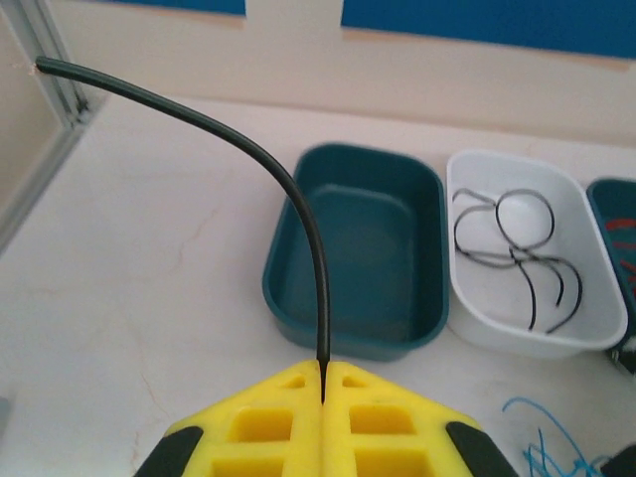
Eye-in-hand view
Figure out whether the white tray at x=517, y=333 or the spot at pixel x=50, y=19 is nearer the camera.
the white tray at x=517, y=333
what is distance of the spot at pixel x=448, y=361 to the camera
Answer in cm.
37.5 centimetres
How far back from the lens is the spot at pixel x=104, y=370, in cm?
34.0 centimetres
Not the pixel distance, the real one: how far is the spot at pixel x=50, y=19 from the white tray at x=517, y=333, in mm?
660 millimetres
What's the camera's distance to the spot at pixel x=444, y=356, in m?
0.377 metres
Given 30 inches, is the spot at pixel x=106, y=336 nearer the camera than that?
yes
